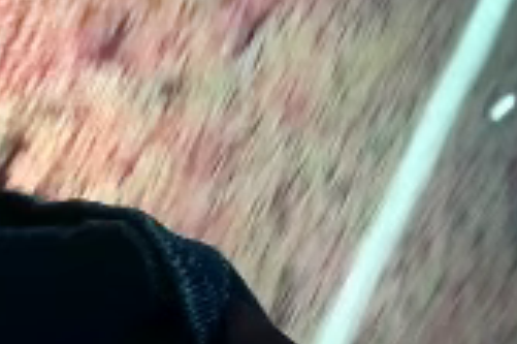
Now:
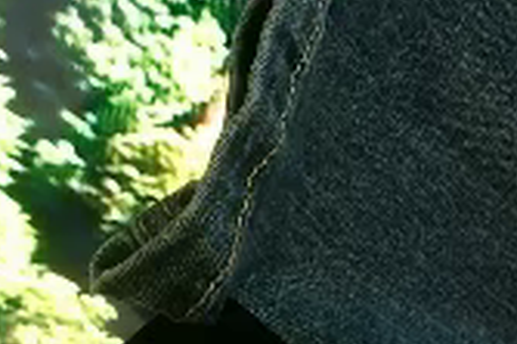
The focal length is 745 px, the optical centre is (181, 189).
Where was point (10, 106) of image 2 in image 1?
out of view
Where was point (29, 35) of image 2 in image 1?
out of view
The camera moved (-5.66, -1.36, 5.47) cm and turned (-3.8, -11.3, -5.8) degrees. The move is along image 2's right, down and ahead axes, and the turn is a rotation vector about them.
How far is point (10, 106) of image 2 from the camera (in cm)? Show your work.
Match in image 1: out of view, so can't triangulate
Estimated depth ~ 17.5 cm
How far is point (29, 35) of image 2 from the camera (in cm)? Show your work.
Match in image 1: out of view, so can't triangulate
Estimated depth ~ 17.2 cm
